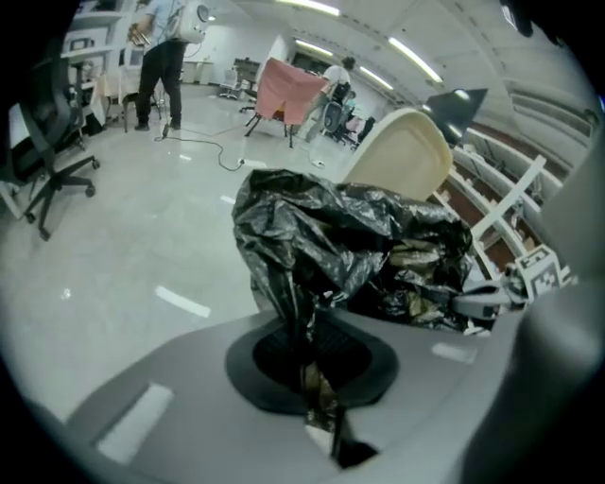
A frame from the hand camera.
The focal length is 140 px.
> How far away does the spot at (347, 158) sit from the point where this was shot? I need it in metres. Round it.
2.76 metres
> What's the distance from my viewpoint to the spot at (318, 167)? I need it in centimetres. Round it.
160 centimetres
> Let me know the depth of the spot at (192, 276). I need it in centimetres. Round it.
45 centimetres
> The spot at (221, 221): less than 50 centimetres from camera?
no
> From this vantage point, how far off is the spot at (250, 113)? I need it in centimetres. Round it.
228 centimetres
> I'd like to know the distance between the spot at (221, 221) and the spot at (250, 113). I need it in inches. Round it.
120 inches
